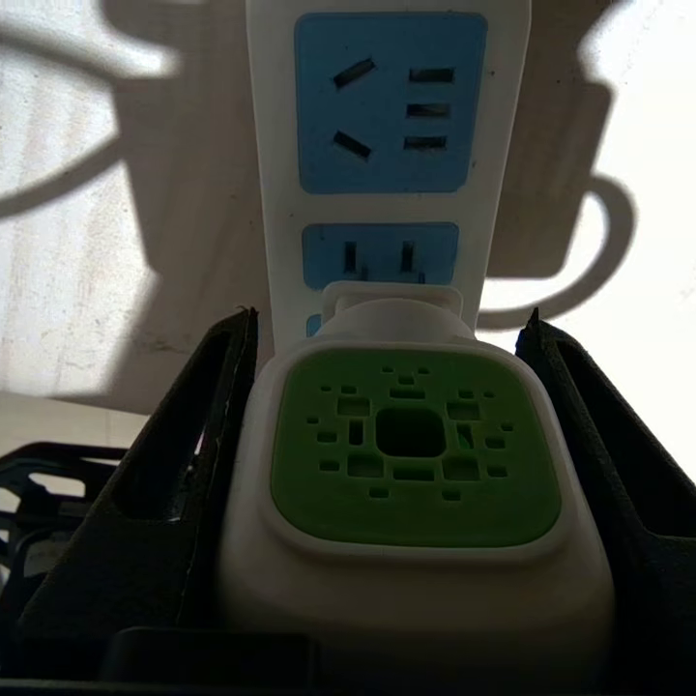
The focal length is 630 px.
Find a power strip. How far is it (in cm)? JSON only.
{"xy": [387, 75], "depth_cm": 11.7}
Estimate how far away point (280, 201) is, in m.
0.13
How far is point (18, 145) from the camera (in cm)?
15.1
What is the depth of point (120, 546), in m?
0.08
